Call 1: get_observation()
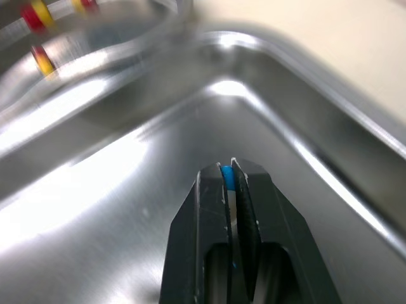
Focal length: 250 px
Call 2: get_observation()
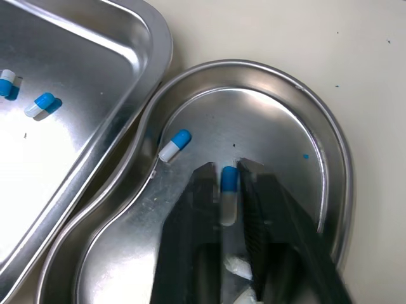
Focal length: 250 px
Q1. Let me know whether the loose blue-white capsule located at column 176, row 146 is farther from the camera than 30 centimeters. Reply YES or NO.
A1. NO

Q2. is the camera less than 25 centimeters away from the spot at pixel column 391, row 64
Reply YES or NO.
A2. YES

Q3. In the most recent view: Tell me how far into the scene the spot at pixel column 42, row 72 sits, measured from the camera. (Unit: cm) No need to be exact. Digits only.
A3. 17

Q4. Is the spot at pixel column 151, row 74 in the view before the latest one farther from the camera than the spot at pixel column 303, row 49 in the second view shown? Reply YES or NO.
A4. NO

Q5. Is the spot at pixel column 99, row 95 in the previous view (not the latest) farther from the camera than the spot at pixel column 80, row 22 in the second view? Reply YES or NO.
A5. NO

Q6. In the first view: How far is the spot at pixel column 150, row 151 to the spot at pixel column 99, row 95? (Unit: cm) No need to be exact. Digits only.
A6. 4

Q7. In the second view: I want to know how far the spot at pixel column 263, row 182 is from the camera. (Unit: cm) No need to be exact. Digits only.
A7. 8

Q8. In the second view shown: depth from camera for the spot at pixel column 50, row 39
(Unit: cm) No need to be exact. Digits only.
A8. 18

